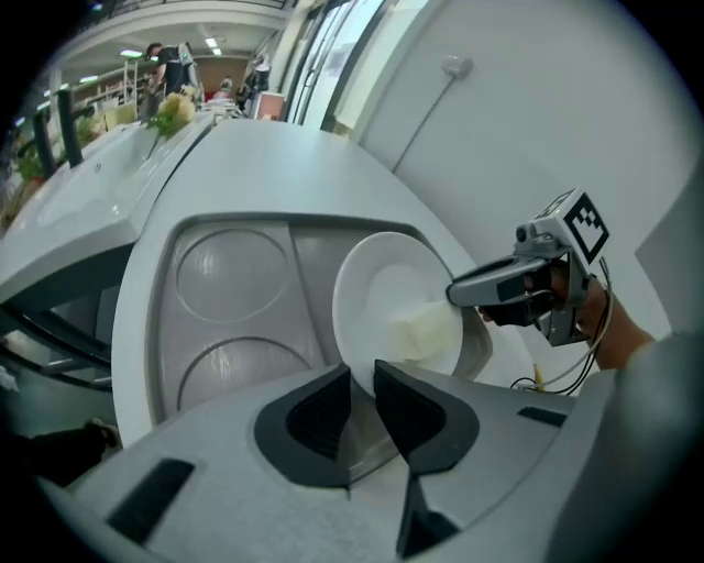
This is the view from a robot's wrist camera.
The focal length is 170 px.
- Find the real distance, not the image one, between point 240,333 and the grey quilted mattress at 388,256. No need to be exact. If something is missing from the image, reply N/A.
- N/A
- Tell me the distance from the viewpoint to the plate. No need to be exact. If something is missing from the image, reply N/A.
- 14 cm
